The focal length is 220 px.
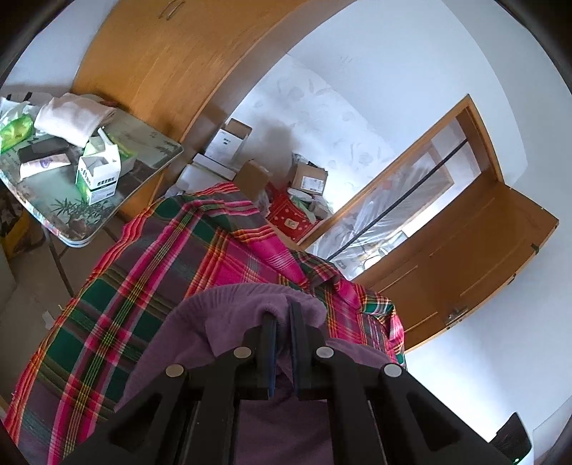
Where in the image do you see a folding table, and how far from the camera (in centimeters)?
[150, 168], 54.6 centimeters

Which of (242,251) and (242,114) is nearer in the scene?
(242,251)

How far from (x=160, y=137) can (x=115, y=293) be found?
734 mm

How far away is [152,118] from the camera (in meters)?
0.649

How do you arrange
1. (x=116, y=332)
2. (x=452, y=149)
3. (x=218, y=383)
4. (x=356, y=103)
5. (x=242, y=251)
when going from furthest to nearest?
(x=452, y=149), (x=356, y=103), (x=242, y=251), (x=116, y=332), (x=218, y=383)

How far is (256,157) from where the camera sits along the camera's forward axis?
133.8 centimetres

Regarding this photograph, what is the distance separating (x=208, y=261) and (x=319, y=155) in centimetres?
121.9

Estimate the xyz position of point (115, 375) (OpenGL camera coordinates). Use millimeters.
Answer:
(-172, -128, -147)

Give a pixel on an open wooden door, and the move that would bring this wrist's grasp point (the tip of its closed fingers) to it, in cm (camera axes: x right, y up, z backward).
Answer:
[464, 268], offset (135.0, -9.7, -108.8)

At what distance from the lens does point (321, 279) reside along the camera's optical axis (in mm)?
485

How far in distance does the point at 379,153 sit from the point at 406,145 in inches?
8.85

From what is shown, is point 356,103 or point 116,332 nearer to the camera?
point 116,332

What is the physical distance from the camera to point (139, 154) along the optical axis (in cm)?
53.9

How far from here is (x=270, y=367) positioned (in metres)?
0.073

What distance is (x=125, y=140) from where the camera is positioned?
1.706 ft

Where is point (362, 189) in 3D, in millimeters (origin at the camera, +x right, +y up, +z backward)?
(557, 438, -1436)

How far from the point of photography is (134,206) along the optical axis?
936 millimetres

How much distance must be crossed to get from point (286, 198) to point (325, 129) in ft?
1.717

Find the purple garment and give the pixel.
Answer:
(229, 315)

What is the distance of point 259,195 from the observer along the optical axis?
4.204ft

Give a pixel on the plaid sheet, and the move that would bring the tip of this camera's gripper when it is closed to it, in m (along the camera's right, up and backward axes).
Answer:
[143,279], offset (-0.179, -0.002, -0.108)

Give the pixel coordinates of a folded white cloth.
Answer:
(72, 118)
